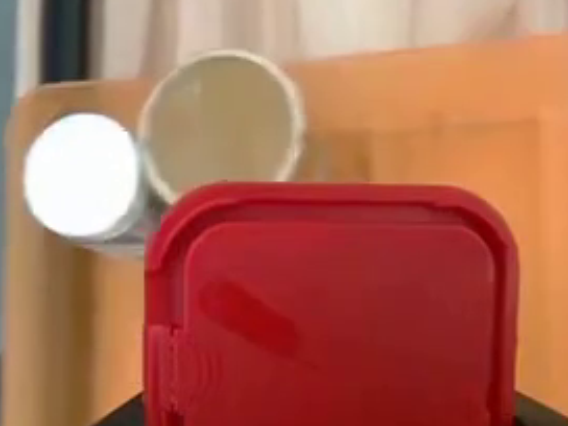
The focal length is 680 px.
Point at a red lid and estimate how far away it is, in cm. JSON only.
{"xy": [333, 289], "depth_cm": 8.5}
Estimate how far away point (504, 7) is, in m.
0.321
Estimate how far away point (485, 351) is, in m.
0.088
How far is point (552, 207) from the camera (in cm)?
30.8
